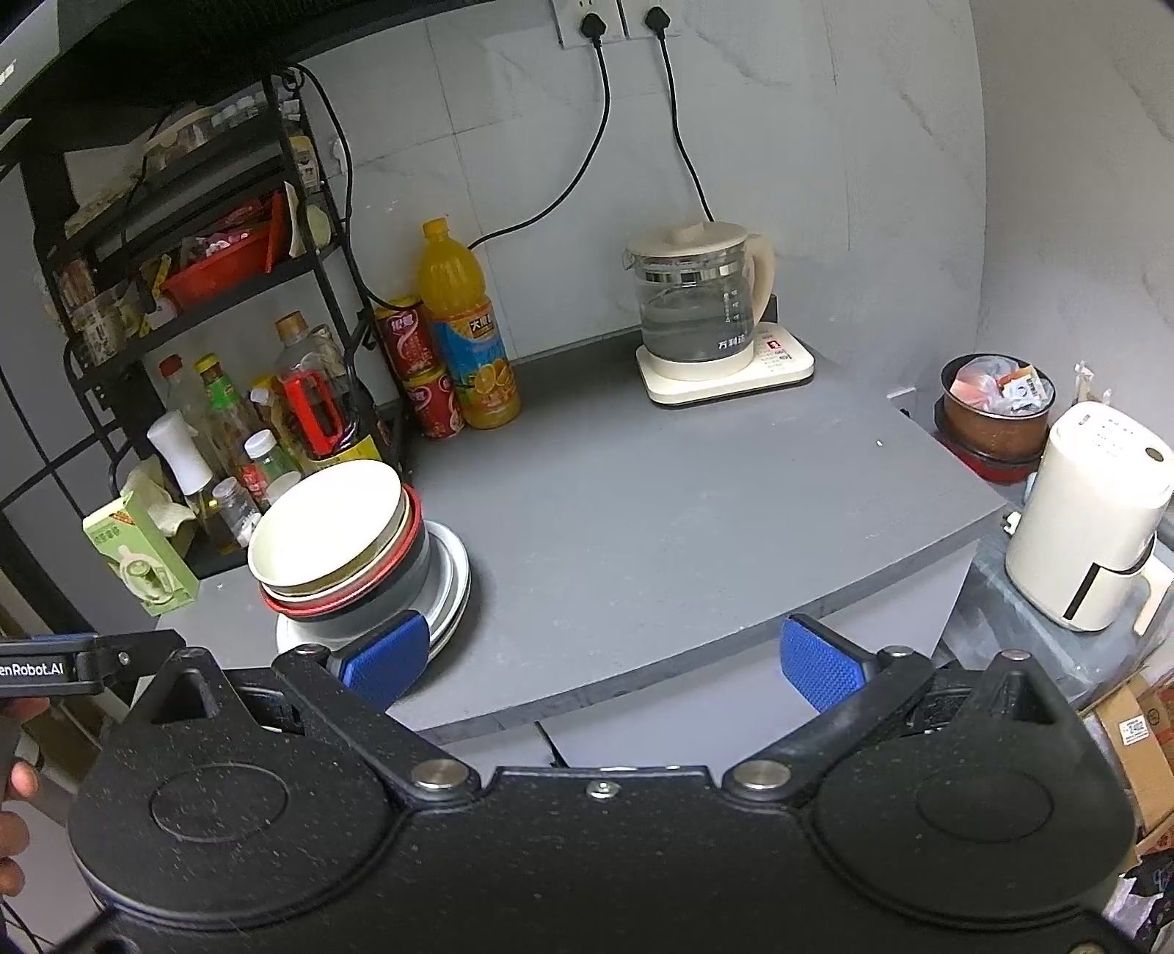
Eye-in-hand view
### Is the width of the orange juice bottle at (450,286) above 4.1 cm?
Yes

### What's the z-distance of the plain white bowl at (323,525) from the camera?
42.9 cm

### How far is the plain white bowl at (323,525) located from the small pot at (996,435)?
94.3 cm

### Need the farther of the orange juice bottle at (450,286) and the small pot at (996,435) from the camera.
The small pot

